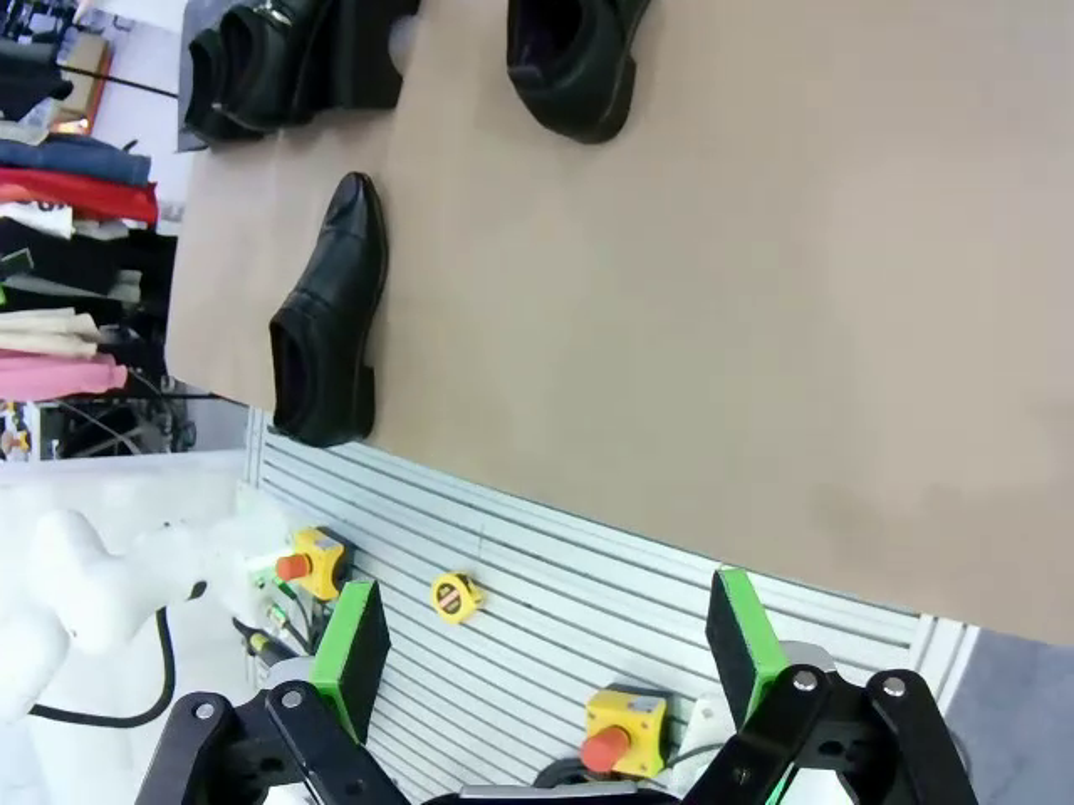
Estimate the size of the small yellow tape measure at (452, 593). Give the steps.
Actual span ≈ 5.6 cm
Opposite edges: (441, 577), (469, 615)
Span in pixels = sqrt((469 - 441)^2 + (615 - 577)^2) = 47 px
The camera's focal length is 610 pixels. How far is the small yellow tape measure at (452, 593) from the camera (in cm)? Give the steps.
Depth = focal length * actual span / span in pixels = 610 * 5.6 / 47 = 72.7 cm
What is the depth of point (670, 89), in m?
0.409
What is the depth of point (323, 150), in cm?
63.5
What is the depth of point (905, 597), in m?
0.334
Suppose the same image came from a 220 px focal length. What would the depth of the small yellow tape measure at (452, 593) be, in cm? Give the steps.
Depth = focal length * actual span / span in pixels = 220 * 5.6 / 47 = 26.2 cm
